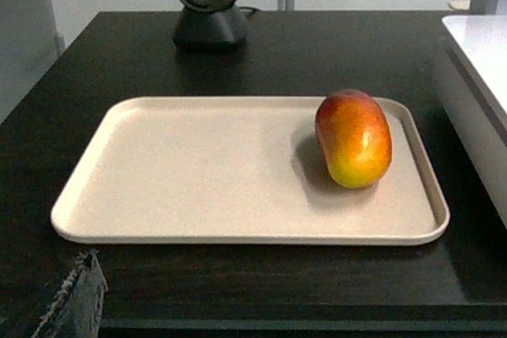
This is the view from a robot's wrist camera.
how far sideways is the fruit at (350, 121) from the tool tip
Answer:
Right by 48 millimeters.
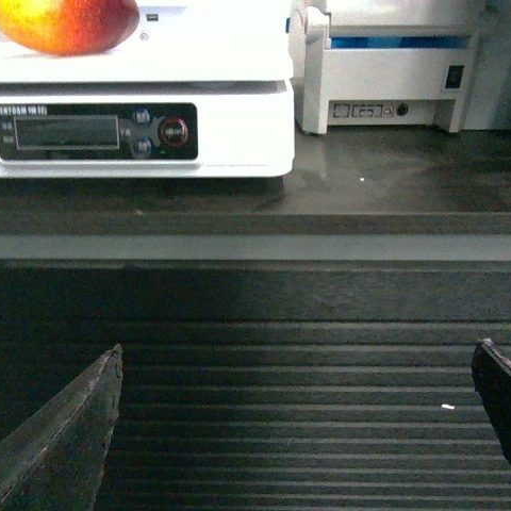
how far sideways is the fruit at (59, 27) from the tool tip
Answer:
Left by 151 millimeters.
